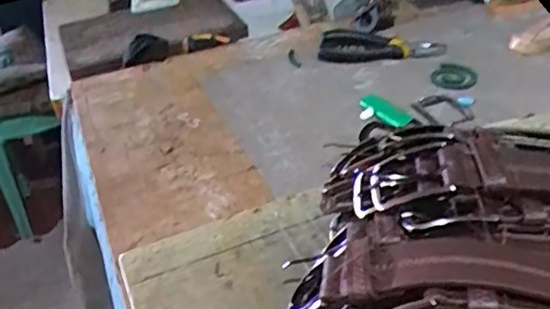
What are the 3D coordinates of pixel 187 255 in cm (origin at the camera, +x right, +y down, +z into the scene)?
(-6.6, 7.7, 42.1)

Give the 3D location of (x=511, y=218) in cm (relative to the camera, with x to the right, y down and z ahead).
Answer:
(14.4, 3.9, 33.8)

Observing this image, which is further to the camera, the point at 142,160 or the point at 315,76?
the point at 315,76

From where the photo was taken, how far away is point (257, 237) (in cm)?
43.3

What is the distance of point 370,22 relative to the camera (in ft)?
2.494

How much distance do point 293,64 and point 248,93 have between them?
0.078 m

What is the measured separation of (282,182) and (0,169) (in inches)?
56.66

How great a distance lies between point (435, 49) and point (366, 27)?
0.102 m

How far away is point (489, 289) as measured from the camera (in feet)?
0.930

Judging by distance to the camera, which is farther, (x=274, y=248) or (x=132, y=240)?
(x=132, y=240)

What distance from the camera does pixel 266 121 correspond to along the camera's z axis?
61.2 centimetres

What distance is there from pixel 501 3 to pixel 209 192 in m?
0.545

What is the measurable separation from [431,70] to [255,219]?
1.121 ft

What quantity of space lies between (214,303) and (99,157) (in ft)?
0.862

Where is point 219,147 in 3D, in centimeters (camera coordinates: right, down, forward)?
(-5.9, -0.7, 58.4)

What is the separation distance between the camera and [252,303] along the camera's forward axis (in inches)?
14.98

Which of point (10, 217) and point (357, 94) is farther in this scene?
point (10, 217)

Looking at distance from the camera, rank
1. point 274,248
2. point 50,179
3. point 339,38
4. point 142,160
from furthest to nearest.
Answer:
1. point 50,179
2. point 339,38
3. point 142,160
4. point 274,248

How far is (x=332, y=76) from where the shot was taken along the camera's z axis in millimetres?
677

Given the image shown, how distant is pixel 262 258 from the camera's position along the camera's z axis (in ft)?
1.366

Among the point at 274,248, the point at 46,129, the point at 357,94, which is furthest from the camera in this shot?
the point at 46,129

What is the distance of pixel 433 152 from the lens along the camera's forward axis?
373mm

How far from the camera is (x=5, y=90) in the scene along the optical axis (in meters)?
1.439
